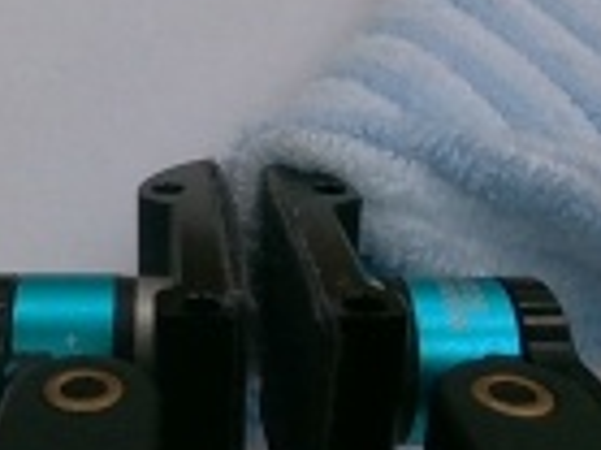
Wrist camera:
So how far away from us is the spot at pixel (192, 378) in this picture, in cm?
8.0 cm
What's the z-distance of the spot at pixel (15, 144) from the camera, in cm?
17.0 cm
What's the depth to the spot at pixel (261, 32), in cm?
20.0 cm
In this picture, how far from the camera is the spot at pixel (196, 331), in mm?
79 mm
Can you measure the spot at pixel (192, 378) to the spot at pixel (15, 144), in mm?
105 mm
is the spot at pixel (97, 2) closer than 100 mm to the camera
no
